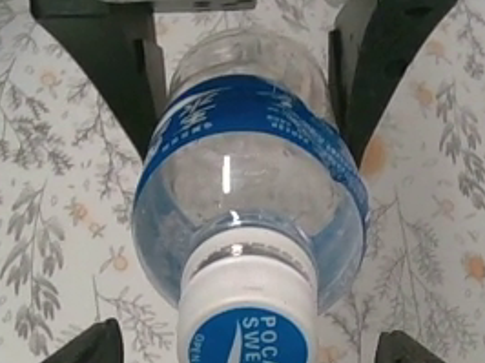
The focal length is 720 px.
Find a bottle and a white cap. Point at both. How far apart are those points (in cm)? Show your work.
Bottle: pixel (250, 192), depth ≈ 16.3 cm
White cap: pixel (247, 329), depth ≈ 13.9 cm
Offset in the image plane ≈ 2.8 cm
Depth offset = 16.3 - 13.9 = 2.4 cm
Distance = √(offset in the image plane² + depth offset²) = √(2.8² + 2.4²) = 3.7 cm
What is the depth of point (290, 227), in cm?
15.8
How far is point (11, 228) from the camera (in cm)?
44.0
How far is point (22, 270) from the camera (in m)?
0.433
